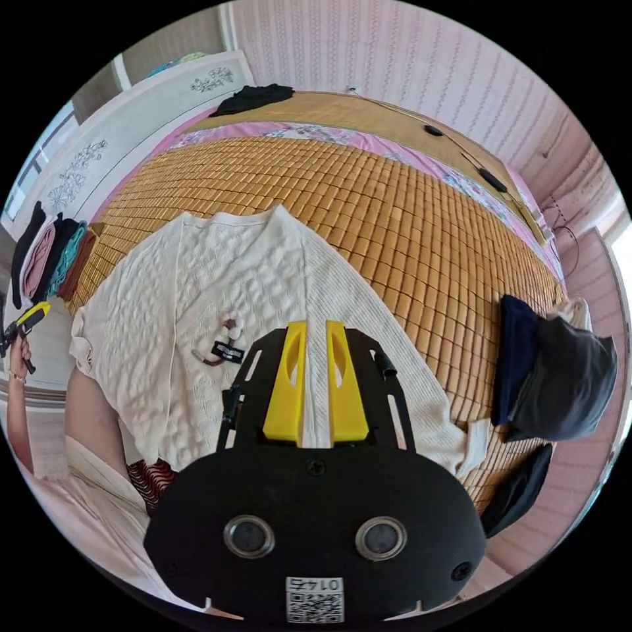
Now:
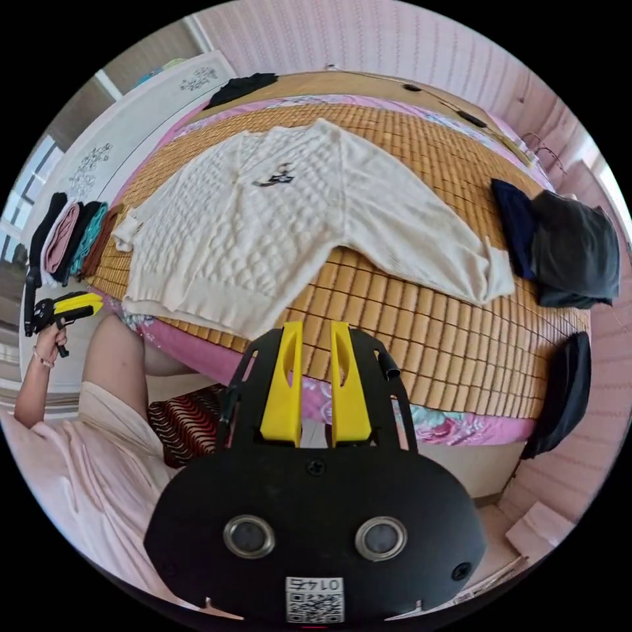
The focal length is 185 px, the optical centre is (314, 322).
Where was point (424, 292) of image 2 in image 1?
hidden
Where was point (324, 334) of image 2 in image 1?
hidden
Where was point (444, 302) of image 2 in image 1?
hidden
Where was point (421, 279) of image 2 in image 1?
hidden
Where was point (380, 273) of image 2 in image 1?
hidden
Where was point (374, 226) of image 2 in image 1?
hidden
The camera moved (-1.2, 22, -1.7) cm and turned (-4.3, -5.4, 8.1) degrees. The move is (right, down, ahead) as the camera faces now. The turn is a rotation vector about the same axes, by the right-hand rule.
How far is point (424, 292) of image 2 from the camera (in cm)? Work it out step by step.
In image 1: hidden, so can't triangulate
Depth ≈ 26.0 cm
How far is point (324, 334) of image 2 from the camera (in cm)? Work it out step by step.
In image 1: hidden, so can't triangulate
Depth ≈ 26.9 cm
